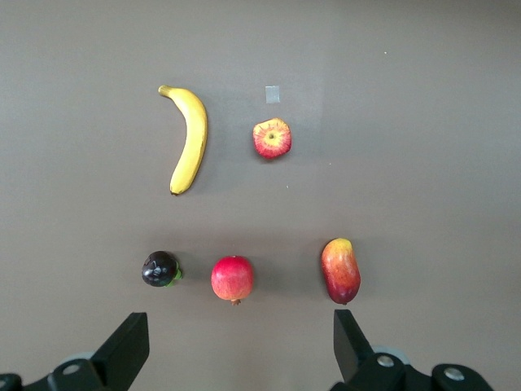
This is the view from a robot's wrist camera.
Q1. If the picture were mirrored vertically, on which side of the red apple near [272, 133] would the yellow banana show up, left or right?
A1. left

Q2. In the camera image, is it false that the red apple isn't on the small dark purple fruit near [161, 270]'s right?
A2. yes

Q3. If y grows downward from the top of the photo, does the red apple have a smaller y than the small dark purple fruit near [161, 270]?
A3. yes

